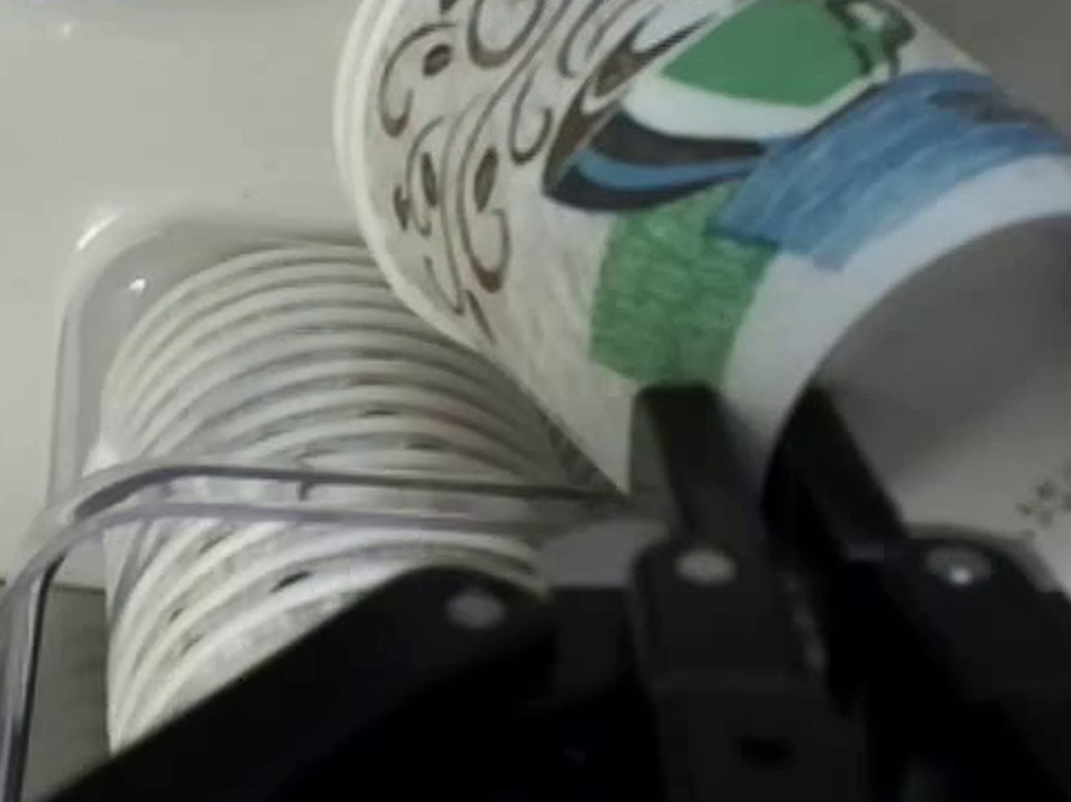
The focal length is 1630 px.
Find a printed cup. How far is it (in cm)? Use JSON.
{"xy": [702, 188], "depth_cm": 17.2}
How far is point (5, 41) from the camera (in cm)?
30.4
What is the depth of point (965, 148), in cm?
16.1
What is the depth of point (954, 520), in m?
0.18
